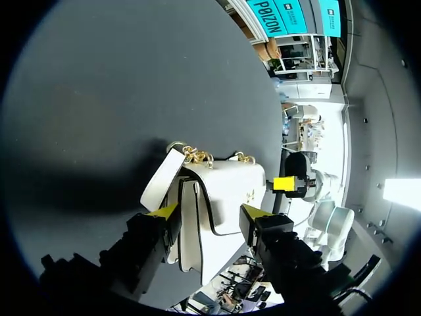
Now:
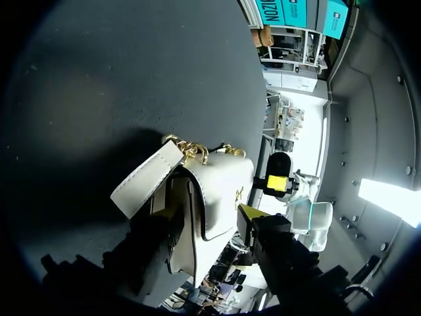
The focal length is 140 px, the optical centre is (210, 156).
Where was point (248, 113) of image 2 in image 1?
[259, 126]
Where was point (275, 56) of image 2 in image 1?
[288, 67]
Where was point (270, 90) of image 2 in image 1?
[287, 103]
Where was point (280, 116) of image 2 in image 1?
[301, 128]
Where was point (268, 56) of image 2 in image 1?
[281, 69]
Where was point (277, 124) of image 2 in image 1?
[300, 136]
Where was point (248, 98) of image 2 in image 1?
[257, 111]
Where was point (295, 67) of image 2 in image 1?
[309, 75]
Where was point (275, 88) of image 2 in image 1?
[292, 100]
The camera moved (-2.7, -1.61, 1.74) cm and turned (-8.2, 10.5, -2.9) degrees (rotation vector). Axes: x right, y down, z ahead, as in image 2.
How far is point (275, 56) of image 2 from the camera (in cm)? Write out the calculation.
Match in image 1: (288, 67)
Lens distortion: too large to triangulate
Depth ≈ 257.1 cm
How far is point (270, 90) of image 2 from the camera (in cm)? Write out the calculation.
Match in image 1: (287, 103)
Lens distortion: too large to triangulate
Depth ≈ 400.7 cm
